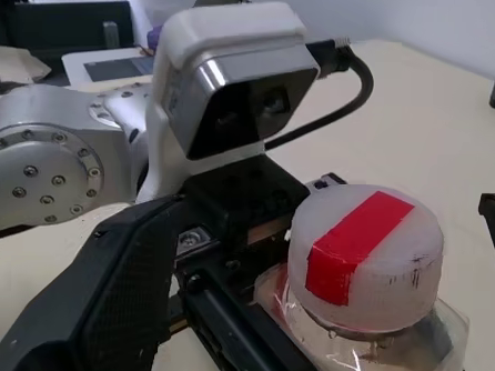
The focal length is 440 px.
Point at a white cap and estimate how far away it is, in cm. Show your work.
Position in the image: (365, 256)
Edges: (289, 259), (441, 259)
Size in the image = 441 − 289 = 152 px
Real size ≈ 3.7 cm
Depth = focal length × real size / size in the image = 440 × 3.7 / 152 = 10.7 cm
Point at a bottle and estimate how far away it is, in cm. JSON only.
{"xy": [353, 297], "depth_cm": 9.9}
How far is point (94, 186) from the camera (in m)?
0.210
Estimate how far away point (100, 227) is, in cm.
7.8
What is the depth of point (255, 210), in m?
0.157
